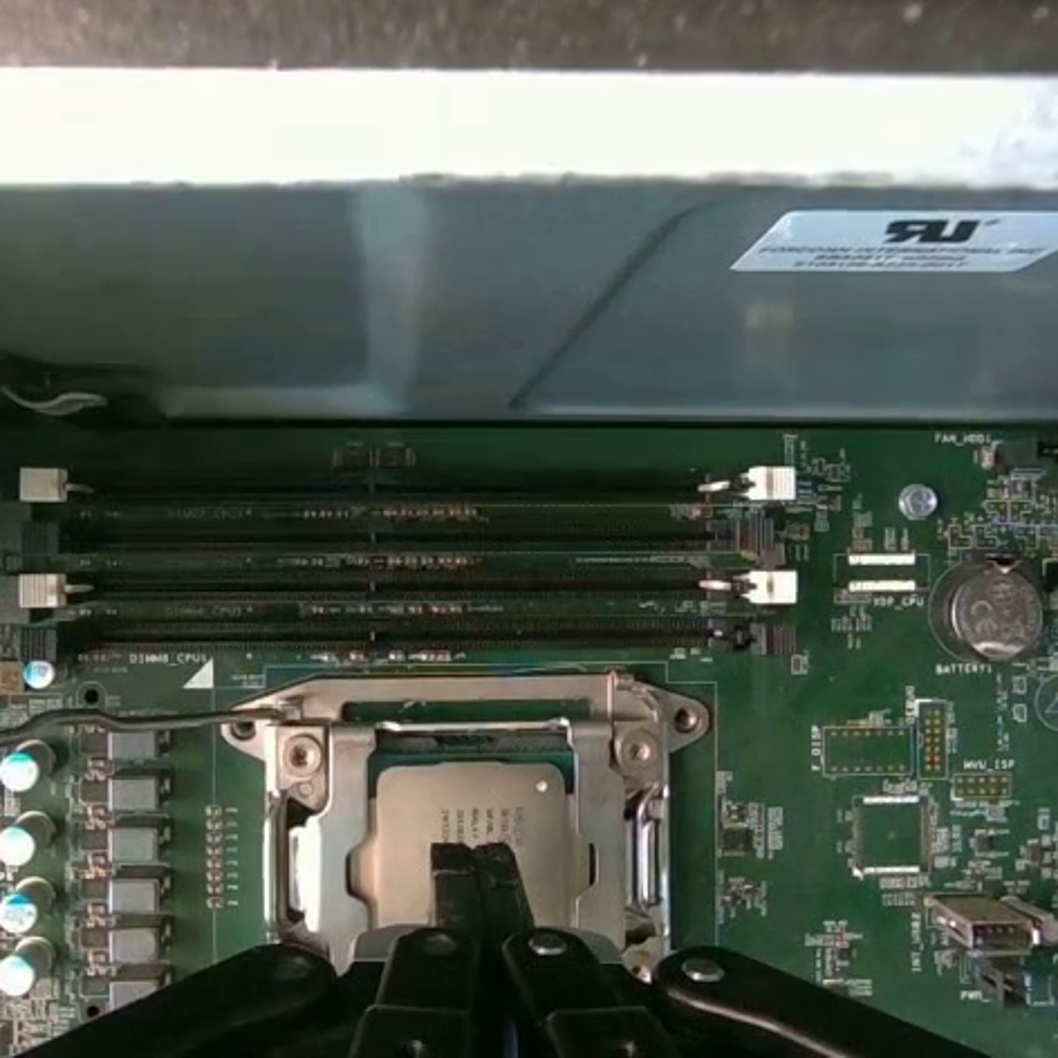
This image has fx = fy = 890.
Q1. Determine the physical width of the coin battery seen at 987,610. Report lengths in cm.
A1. 2 cm

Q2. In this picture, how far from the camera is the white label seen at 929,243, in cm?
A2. 8 cm

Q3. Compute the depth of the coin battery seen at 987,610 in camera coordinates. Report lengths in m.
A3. 0.19 m

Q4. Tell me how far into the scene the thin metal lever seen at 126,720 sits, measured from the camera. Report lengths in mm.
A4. 181 mm

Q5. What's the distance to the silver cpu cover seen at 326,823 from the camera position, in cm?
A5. 18 cm

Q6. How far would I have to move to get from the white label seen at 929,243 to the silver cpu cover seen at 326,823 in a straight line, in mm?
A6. 146 mm

